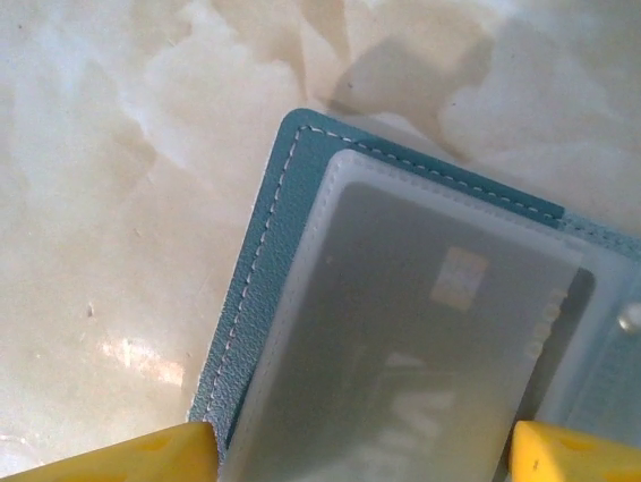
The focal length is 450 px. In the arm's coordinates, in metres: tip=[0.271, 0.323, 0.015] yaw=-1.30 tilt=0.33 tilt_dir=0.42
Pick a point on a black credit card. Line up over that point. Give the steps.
Black credit card: at (419, 340)
Going straight down, the gripper lands at: (365, 444)
Offset right in the image ≈ 0.011 m
Offset up in the image ≈ 0.023 m
Image right, in the arm's axes = (cos(yaw), sin(yaw)) = (cos(-1.30), sin(-1.30)) = (0.267, -0.964)
Image up, in the arm's axes = (-sin(yaw), cos(yaw)) = (0.964, 0.267)
Move = offset right × image right + offset up × image up = 0.011 × (0.267, -0.964) + 0.023 × (0.964, 0.267) = (0.025, -0.004) m
Target = tip + move = (0.271, 0.323) + (0.025, -0.004) = (0.296, 0.319) m
Length of the move = √(0.025² + (-0.004)²) = 0.025 m
Lined up to begin with (within 0.02 m)? 0.025 ≥ 0.02, so no
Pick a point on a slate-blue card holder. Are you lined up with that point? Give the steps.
Slate-blue card holder: at (263, 267)
Going straight down, the gripper lands at: (365, 444)
Offset right in the image ≈ -0.022 m
Offset up in the image ≈ 0.037 m
Image right, in the arm's axes = (cos(yaw), sin(yaw)) = (cos(-1.30), sin(-1.30)) = (0.267, -0.964)
Image up, in the arm's axes = (-sin(yaw), cos(yaw)) = (0.964, 0.267)
Move = offset right × image right + offset up × image up = -0.022 × (0.267, -0.964) + 0.037 × (0.964, 0.267) = (0.030, 0.031) m
Target = tip + move = (0.271, 0.323) + (0.030, 0.031) = (0.301, 0.354) m
Length of the move = √(0.030² + 0.031²) = 0.043 m
Lined up (within 0.02 m)? 0.043 ≥ 0.02, so no
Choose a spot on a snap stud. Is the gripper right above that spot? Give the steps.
Snap stud: at (637, 319)
Going straight down, the gripper lands at: (365, 444)
Offset right in the image ≈ 0.057 m
Offset up in the image ≈ 0.026 m
Image right, in the arm's axes = (cos(yaw), sin(yaw)) = (cos(-1.30), sin(-1.30)) = (0.267, -0.964)
Image up, in the arm's axes = (-sin(yaw), cos(yaw)) = (0.964, 0.267)
Move = offset right × image right + offset up × image up = 0.057 × (0.267, -0.964) + 0.026 × (0.964, 0.267) = (0.040, -0.048) m
Target = tip + move = (0.271, 0.323) + (0.040, -0.048) = (0.311, 0.275) m
Length of the move = √(0.040² + (-0.048)²) = 0.062 m
Lined up (within 0.02 m)? 0.062 ≥ 0.02, so no
